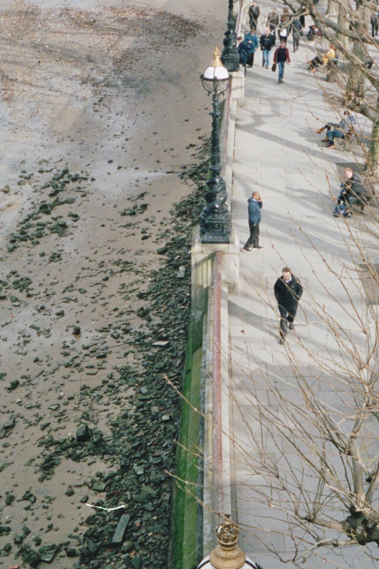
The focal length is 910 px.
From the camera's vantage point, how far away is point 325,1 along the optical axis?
34763 millimetres

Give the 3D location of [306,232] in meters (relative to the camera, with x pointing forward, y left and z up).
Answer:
(16.96, -2.18, 0.96)

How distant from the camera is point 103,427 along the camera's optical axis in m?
13.7

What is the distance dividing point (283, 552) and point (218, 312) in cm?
456

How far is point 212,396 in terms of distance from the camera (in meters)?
10.8

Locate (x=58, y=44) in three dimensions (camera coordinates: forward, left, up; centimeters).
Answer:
(3801, 537, 988)

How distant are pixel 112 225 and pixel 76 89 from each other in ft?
42.0

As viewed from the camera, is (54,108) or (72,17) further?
(72,17)

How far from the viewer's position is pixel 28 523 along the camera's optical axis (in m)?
12.0

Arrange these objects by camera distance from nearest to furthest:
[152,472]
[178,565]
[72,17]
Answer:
[178,565]
[152,472]
[72,17]

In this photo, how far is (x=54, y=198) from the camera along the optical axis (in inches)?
896

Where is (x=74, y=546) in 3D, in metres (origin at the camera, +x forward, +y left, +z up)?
(11.48, 1.46, -3.32)

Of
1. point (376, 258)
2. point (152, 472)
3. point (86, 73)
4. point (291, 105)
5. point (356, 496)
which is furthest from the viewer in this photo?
point (86, 73)

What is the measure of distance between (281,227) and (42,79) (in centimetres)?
1936

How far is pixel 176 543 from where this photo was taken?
1057cm

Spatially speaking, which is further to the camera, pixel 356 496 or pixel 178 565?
pixel 178 565

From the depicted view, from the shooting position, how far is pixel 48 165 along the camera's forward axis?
82.9 ft

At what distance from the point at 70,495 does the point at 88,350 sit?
12.6 feet

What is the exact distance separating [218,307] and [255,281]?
207 centimetres

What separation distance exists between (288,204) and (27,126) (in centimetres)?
1346

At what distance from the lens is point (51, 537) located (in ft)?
38.3

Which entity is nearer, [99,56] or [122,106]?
[122,106]

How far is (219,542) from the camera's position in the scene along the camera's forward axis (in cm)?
459
